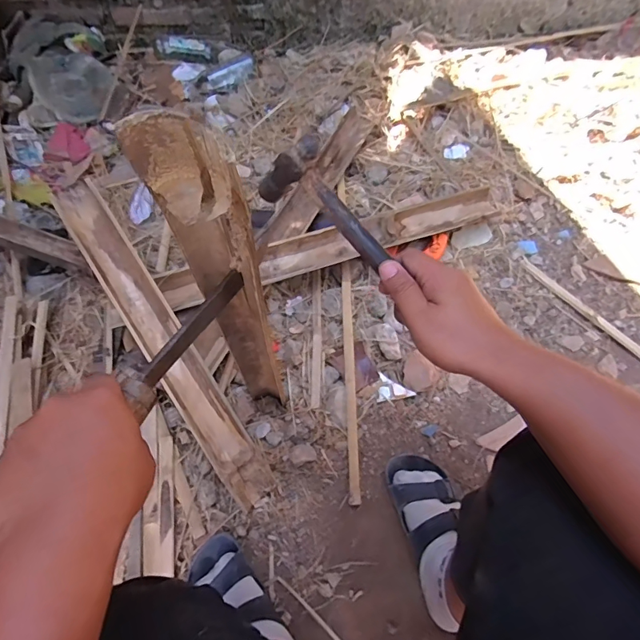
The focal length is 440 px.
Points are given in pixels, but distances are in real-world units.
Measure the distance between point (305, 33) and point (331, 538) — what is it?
129.8 cm

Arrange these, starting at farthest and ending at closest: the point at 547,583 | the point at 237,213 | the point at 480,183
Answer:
the point at 480,183, the point at 547,583, the point at 237,213

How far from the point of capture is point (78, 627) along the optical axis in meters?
0.212

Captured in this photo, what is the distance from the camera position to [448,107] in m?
1.118

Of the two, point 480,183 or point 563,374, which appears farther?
point 480,183

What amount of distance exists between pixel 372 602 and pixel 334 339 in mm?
449

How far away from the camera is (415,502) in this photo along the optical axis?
2.294ft

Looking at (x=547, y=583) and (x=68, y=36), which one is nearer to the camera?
(x=547, y=583)

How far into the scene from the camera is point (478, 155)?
104.4 cm

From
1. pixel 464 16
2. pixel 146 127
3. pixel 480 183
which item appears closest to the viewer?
pixel 146 127

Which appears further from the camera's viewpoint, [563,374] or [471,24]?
[471,24]

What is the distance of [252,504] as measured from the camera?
2.400 ft

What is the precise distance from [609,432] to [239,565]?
0.585 metres

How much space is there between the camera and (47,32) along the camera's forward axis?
1166mm

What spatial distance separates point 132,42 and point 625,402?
1.465 m

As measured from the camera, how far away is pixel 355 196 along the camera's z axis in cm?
101.2

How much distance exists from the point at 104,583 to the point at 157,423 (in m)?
0.583

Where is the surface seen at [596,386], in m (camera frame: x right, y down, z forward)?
(0.200, 0.048, 0.317)

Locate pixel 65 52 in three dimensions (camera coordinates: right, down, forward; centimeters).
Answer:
(-70.3, -73.9, 120.8)

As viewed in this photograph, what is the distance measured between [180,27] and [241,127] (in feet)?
1.293

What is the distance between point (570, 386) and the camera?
12.51 inches

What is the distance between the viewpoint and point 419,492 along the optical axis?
0.717m

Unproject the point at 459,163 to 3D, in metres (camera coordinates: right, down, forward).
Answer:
(0.329, -0.369, 1.033)
